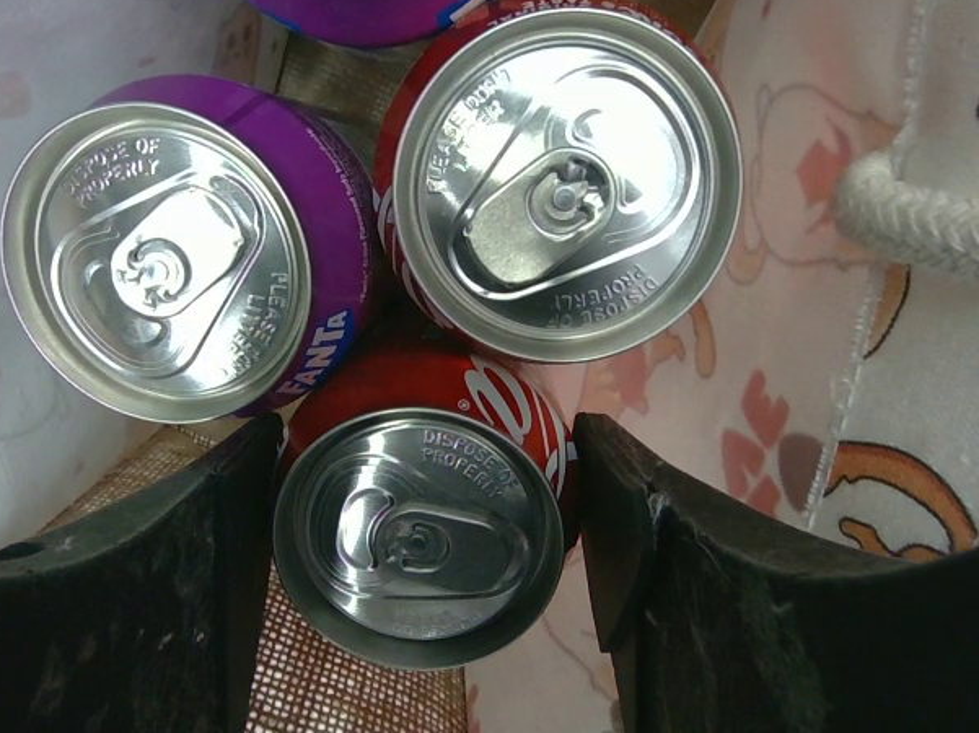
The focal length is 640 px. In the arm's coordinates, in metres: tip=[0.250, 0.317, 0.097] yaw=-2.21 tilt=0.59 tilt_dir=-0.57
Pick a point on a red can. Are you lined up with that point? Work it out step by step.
Red can: at (427, 520)
Spot straight below the gripper: (431, 423)
Offset right in the picture: about 0.002 m
Offset up in the picture: about 0.000 m
Picture right, in the arm's axes = (cos(yaw), sin(yaw)) = (cos(-2.21), sin(-2.21)) = (-0.597, -0.803)
Picture up, in the arm's axes = (-sin(yaw), cos(yaw)) = (0.803, -0.597)
Move = offset right * picture right + offset up * picture up = 0.002 * (-0.597, -0.803) + 0.000 * (0.803, -0.597) = (-0.001, -0.002) m
Target = tip + move = (0.250, 0.317) + (-0.001, -0.002) = (0.249, 0.315) m
Distance to move = sqrt((-0.001)^2 + (-0.002)^2) = 0.002 m
Lined up (within 0.02 m)? 0.002 < 0.02, so yes
